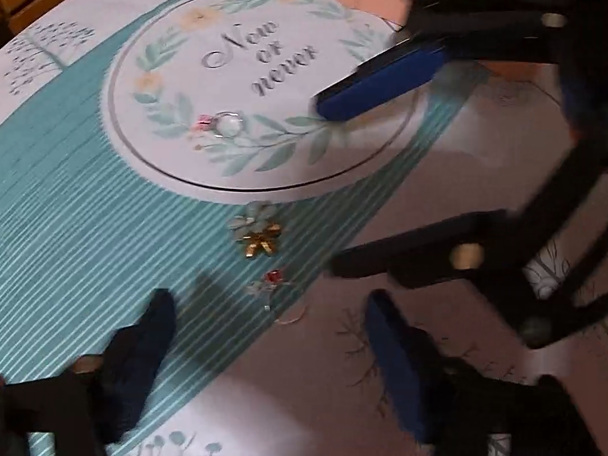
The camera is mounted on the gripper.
<question>How wide is the small flower-shaped brooch near (257, 228) where the fingers would close on it (cm)? Tell me briefly.</question>
<answer>I'd say 2.0 cm.</answer>
<question>I want to know how far the small flower-shaped brooch near (257, 228) is from the camera. I need it in cm. Tell me briefly.</question>
<answer>15.1 cm, roughly.</answer>
